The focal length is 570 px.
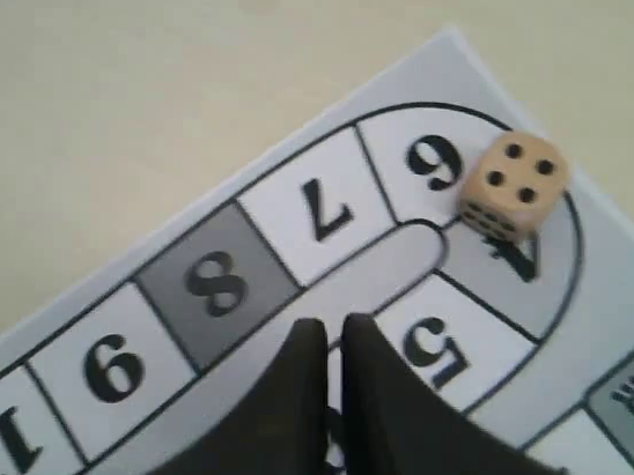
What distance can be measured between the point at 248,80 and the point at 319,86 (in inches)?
1.16

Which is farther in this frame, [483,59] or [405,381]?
[483,59]

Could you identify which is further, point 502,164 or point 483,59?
point 483,59

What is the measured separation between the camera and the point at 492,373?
20.1 cm

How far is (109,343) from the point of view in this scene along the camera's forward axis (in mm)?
208

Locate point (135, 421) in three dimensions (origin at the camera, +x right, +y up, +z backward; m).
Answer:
(-0.063, -0.064, -0.201)

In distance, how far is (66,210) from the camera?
219 mm

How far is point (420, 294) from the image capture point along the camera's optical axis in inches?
8.22

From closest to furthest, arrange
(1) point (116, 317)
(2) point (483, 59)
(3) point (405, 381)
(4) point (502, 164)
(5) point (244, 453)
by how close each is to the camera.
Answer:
(5) point (244, 453)
(3) point (405, 381)
(4) point (502, 164)
(1) point (116, 317)
(2) point (483, 59)

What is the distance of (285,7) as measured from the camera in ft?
0.786

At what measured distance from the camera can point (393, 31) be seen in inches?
9.28

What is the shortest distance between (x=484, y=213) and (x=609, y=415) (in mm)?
80

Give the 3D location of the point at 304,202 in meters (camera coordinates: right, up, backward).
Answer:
(-0.005, 0.013, -0.218)

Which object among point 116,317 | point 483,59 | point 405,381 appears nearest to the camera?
point 405,381

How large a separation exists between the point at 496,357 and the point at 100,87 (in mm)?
186

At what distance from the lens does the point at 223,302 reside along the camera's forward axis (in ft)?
0.689

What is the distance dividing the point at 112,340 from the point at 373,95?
13.7 cm

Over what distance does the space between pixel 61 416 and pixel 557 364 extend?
0.174m

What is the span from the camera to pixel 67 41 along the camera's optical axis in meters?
0.237

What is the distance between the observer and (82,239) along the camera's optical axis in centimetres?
21.6

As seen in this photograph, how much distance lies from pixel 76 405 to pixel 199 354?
1.80 inches

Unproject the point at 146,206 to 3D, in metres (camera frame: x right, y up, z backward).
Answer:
(-0.066, 0.012, -0.219)

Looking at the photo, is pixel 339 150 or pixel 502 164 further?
pixel 339 150
